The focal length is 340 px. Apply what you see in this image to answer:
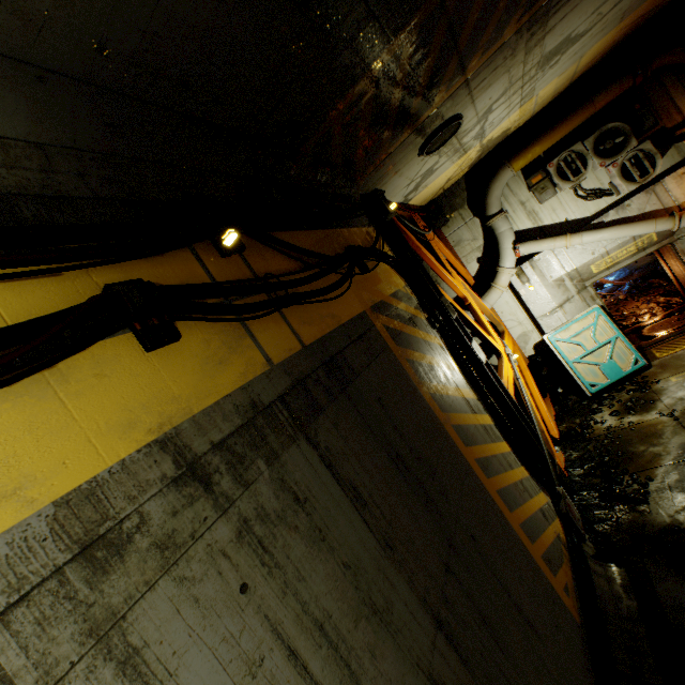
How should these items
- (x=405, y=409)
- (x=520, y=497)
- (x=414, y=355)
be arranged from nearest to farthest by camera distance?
(x=405, y=409), (x=414, y=355), (x=520, y=497)

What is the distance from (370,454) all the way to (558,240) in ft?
30.1

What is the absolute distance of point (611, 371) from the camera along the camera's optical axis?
9.08 metres

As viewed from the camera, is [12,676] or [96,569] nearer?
[12,676]

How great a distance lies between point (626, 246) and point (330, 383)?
10.1 metres

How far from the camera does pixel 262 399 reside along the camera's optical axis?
217 centimetres

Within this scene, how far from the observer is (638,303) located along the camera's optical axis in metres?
12.4

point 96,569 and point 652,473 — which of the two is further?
point 652,473

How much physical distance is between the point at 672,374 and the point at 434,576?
30.6 ft

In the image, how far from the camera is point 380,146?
15.6 feet

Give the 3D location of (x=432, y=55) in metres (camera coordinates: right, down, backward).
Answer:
(0.94, -2.99, -3.57)

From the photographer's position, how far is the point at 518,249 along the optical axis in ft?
30.9

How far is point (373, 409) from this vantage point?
3.03 meters

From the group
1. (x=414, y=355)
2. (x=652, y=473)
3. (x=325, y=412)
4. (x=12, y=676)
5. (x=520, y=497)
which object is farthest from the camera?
(x=652, y=473)

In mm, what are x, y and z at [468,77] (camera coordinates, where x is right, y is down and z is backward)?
(1665, -3508, -4535)

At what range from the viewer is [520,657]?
2.83m

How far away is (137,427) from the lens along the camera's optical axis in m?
1.56

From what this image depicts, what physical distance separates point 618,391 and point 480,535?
8125 mm

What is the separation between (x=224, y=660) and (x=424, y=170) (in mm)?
7885

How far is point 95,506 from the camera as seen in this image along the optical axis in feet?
4.32

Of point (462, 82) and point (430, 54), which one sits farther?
point (462, 82)

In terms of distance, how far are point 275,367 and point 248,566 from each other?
118cm

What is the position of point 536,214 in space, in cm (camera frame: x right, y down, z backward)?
(546, -360, -963)
